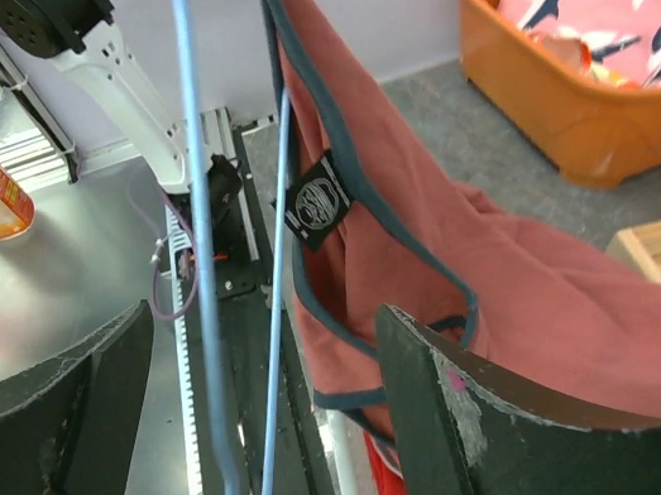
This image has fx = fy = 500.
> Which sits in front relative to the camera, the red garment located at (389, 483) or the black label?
The black label
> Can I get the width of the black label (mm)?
36 millimeters
